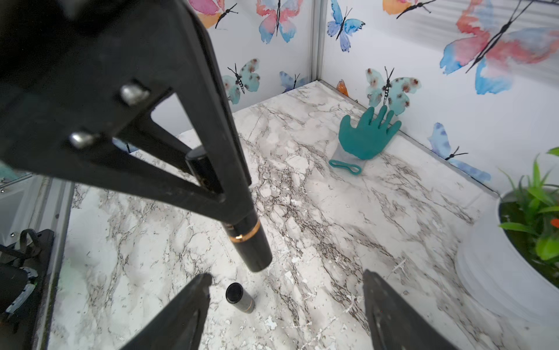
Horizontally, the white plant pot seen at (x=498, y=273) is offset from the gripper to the right.
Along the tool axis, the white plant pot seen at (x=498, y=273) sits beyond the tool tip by 0.080m.
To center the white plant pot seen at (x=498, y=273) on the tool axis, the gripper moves 0.230m right and 0.092m down.
